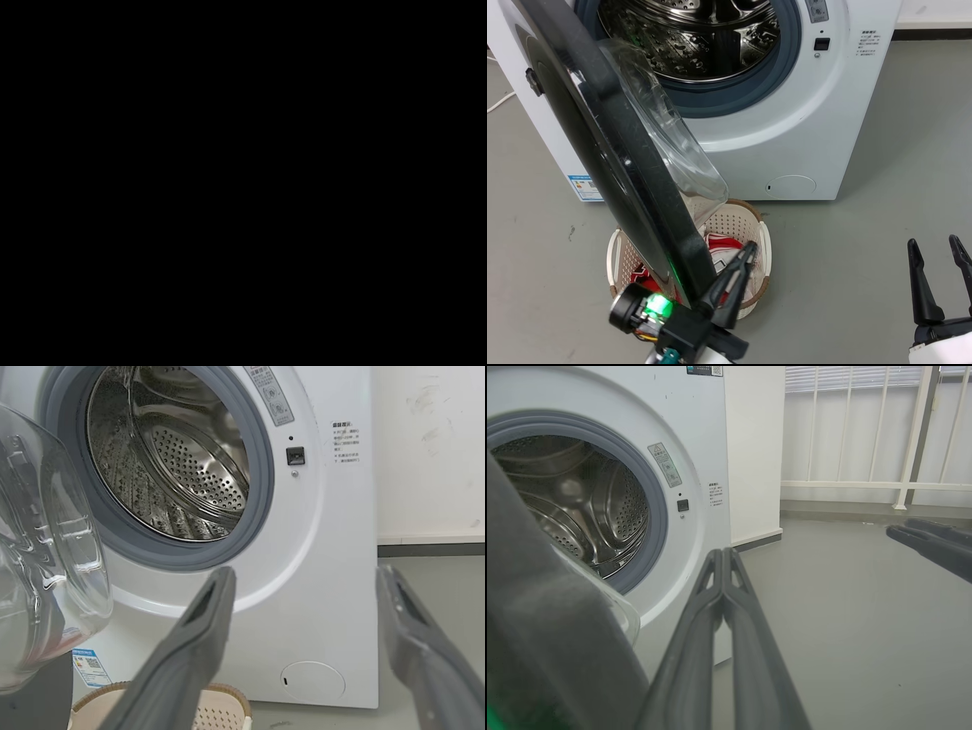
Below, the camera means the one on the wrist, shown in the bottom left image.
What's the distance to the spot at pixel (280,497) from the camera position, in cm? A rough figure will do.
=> The camera is 49 cm from the spot at pixel (280,497).
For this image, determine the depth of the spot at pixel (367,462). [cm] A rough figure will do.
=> Estimated at 41 cm.
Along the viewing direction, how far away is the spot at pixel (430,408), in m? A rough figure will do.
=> The depth is 0.87 m.
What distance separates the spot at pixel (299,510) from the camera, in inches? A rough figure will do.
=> 19 in.
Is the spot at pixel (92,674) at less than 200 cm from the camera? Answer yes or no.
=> yes
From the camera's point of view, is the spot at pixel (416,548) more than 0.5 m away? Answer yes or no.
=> yes
